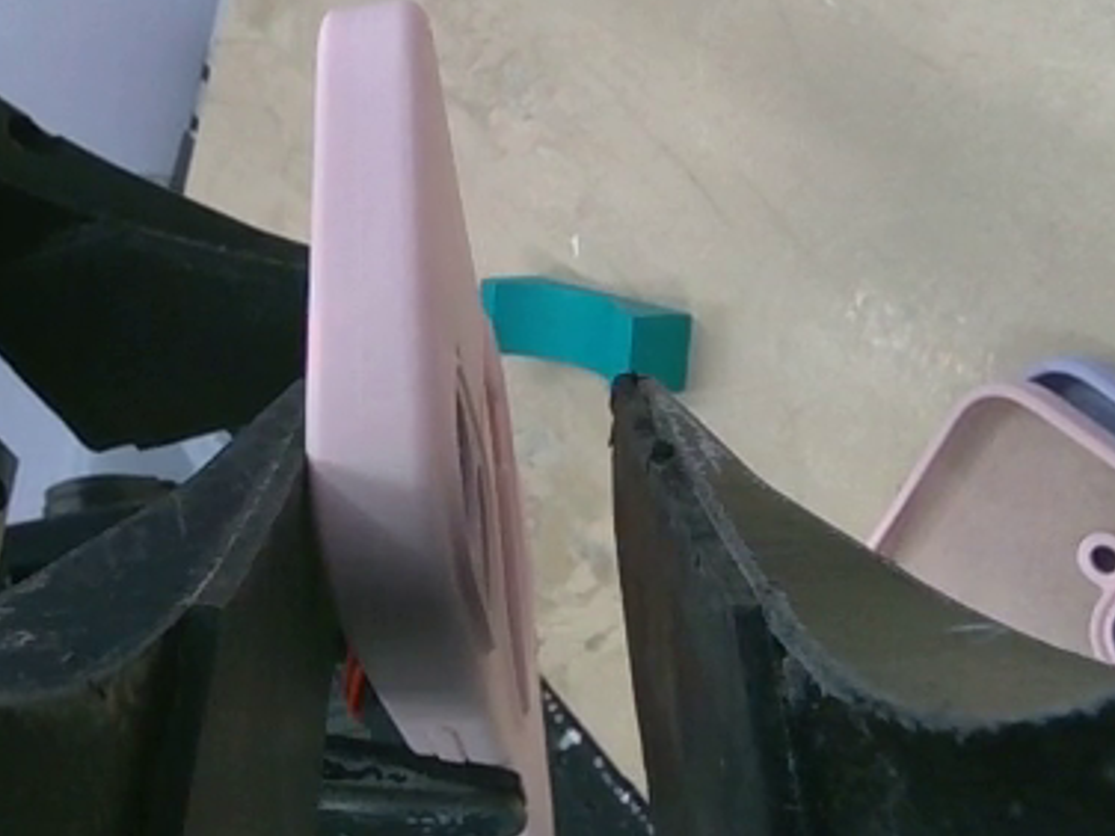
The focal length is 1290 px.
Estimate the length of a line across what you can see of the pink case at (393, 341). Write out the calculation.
Physical span ≈ 8.8 cm
Edges: (343, 9), (457, 760)
Span in the image = √((457 - 343)² + (760 - 9)²) = 760 px
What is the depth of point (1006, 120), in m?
0.310
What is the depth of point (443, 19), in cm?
49.3
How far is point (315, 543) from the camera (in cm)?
11.3
